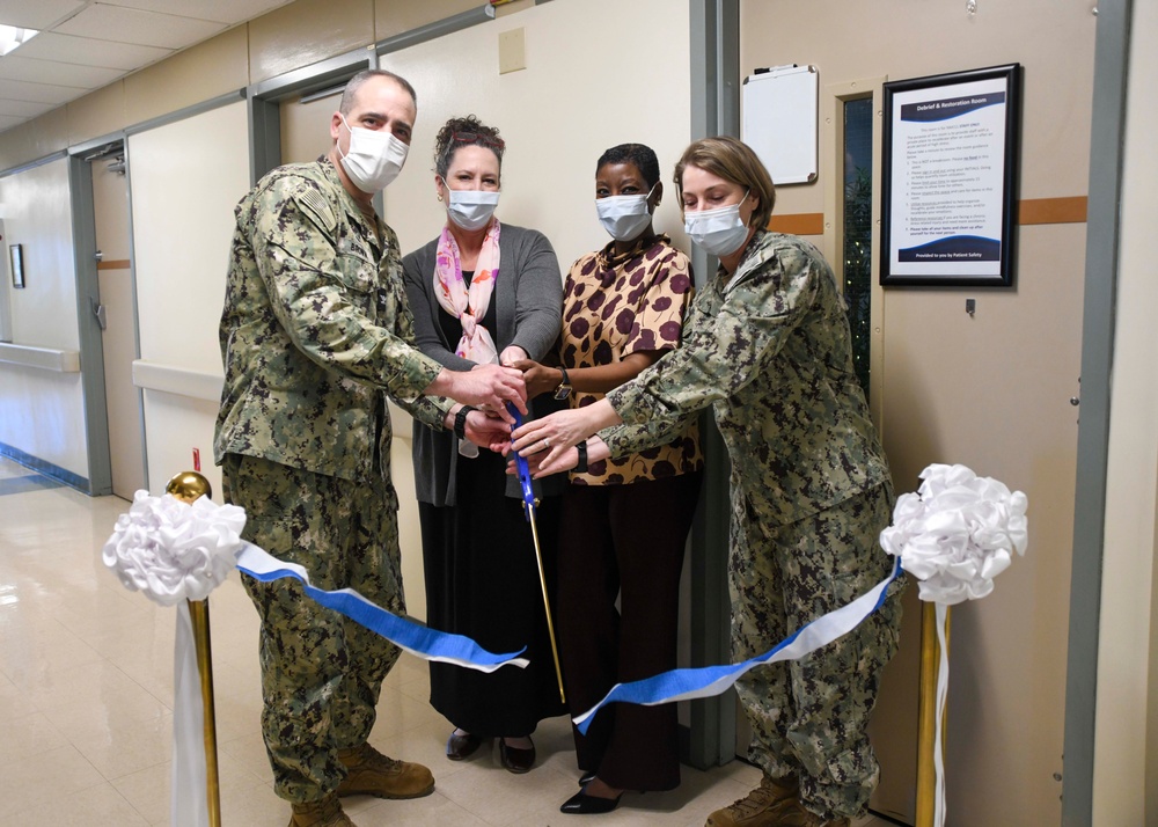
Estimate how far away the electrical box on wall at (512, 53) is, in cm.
296.7
